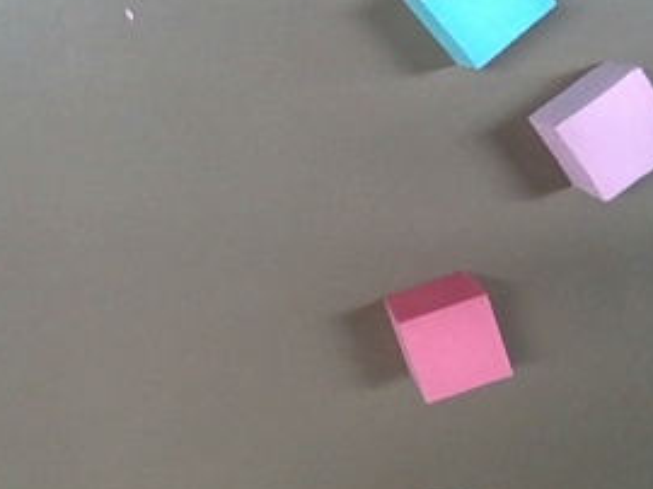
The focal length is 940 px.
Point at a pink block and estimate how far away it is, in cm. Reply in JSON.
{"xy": [446, 318], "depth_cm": 60.8}
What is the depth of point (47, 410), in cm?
68.9
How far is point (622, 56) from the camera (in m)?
0.64
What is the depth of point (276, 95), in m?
0.65
